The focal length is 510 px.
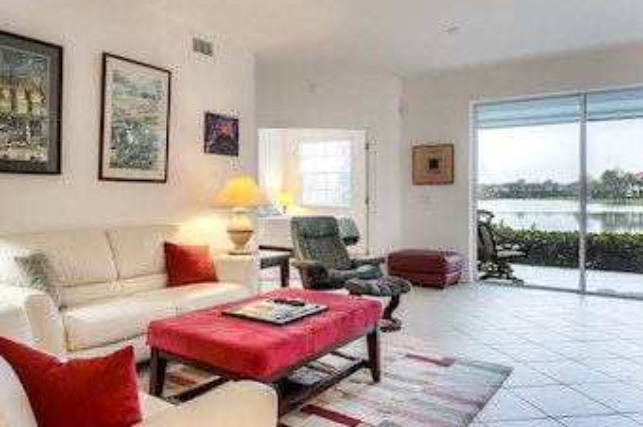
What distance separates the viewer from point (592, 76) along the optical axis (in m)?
6.00

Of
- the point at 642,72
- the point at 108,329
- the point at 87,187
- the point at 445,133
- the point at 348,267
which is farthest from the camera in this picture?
the point at 445,133

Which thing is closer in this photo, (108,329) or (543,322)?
(108,329)

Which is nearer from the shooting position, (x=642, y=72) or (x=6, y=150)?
(x=6, y=150)

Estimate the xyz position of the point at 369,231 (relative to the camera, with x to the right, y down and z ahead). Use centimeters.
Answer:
(58, 23, 703)

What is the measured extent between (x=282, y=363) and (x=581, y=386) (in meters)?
1.93

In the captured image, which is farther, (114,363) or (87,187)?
(87,187)

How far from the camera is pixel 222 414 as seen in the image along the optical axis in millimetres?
1283

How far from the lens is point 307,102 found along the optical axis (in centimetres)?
660

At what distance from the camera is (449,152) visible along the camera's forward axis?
22.2 feet

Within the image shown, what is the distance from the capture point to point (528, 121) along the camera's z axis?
6.53m

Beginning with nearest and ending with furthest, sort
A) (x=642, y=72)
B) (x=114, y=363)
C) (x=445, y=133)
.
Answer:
(x=114, y=363) → (x=642, y=72) → (x=445, y=133)

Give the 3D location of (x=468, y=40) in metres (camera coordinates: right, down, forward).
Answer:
(1.42, -1.76, 5.37)

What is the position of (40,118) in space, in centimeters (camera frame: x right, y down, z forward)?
(-191, -65, 317)

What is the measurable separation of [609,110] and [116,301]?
5.55m

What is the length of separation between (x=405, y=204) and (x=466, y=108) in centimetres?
144

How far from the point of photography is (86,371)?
1.14 metres

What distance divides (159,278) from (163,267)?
100 millimetres

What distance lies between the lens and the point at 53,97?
128 inches

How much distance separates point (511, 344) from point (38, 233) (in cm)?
348

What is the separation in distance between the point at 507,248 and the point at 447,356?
352cm

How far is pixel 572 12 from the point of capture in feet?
15.2

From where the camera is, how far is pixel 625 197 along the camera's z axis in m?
6.01
